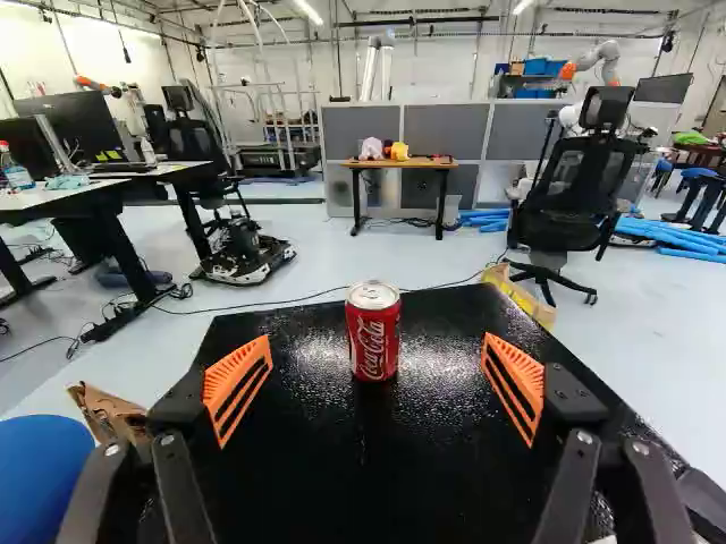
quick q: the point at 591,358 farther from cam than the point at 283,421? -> yes
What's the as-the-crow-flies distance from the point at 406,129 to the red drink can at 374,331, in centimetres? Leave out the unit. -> 286
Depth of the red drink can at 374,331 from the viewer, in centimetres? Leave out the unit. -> 27
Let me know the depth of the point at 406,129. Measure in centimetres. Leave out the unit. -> 264
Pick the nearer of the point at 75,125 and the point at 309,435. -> point at 309,435
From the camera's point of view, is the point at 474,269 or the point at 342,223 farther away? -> point at 342,223
